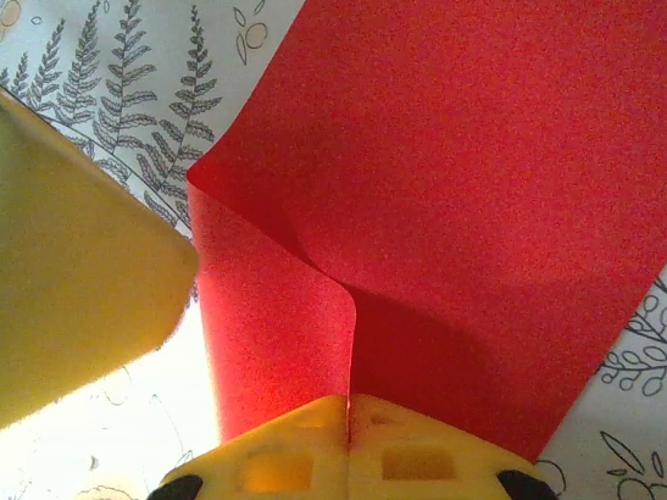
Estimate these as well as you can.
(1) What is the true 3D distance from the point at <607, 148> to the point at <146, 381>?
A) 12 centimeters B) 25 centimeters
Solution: A
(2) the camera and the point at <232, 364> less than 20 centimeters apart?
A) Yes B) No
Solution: A
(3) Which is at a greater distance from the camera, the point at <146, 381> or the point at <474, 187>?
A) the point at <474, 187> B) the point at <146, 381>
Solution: B
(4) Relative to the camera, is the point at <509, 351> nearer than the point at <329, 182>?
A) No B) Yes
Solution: B
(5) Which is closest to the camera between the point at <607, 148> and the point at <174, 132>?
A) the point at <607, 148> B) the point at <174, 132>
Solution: A
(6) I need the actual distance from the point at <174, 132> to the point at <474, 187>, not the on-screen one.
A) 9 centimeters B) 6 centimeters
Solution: A
